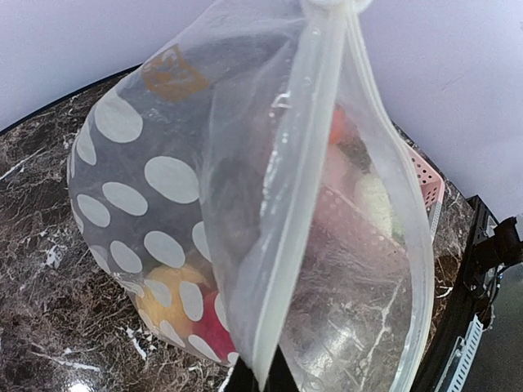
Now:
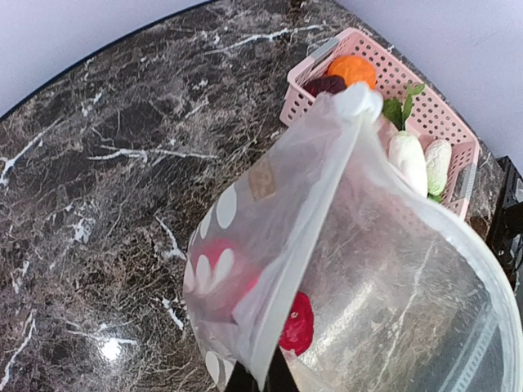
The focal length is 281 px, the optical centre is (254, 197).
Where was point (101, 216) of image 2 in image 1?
[73, 245]
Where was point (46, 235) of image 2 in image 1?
[19, 257]
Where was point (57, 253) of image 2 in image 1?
[28, 276]
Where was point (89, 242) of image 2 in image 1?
[59, 268]
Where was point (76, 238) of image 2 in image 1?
[47, 262]
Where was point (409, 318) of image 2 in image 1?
[378, 354]
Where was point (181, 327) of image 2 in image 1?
[143, 357]
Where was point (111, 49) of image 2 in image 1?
[96, 88]
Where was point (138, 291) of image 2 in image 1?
[103, 319]
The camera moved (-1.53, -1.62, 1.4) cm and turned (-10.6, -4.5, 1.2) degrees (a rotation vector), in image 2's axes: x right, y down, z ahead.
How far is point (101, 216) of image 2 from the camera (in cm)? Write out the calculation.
Same point in image 1: (73, 245)
Lens distortion: too large to triangulate
Depth by eye ≈ 29.5 cm
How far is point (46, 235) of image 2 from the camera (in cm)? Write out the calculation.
Same point in image 1: (19, 257)
Lens distortion: too large to triangulate
Depth by eye ≈ 27.2 cm
